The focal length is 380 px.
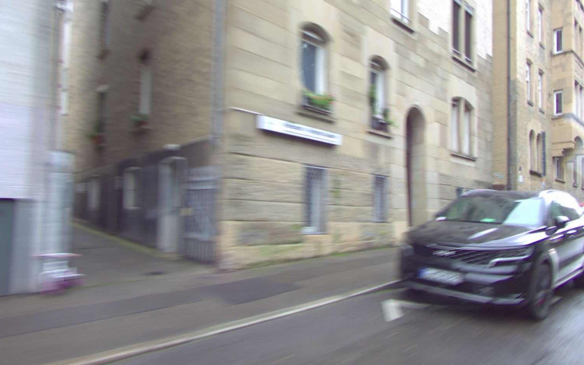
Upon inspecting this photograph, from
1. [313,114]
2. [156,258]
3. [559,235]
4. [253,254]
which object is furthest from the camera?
[313,114]

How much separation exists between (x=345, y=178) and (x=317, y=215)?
45.7 inches

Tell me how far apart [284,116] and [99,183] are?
825 cm

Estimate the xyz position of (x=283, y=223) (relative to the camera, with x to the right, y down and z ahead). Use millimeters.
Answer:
(-188, 818, 7922)

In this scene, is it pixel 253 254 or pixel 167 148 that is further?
pixel 167 148

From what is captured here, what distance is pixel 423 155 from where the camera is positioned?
12.6 metres

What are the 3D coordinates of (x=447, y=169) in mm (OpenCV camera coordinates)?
(5199, -424, 13239)

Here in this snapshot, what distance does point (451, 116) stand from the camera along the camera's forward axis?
13670 mm

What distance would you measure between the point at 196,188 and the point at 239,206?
138 cm

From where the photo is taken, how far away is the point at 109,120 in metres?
12.8

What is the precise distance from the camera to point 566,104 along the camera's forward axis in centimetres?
2222

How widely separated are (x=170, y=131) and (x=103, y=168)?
4.95 meters

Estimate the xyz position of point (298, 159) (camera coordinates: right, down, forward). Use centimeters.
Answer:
(14, -48, 848)

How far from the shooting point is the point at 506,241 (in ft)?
16.3

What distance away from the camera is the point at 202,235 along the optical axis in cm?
769

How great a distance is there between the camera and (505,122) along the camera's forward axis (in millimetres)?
18889

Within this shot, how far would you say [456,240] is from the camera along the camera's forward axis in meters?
5.21

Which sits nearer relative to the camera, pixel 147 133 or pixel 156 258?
pixel 156 258

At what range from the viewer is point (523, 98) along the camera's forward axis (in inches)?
746

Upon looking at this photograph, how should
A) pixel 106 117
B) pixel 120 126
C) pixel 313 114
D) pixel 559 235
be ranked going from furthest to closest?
pixel 106 117
pixel 120 126
pixel 313 114
pixel 559 235

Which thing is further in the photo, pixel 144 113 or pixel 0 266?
pixel 144 113

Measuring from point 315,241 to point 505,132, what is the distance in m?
14.5

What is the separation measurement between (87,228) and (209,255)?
25.8 ft
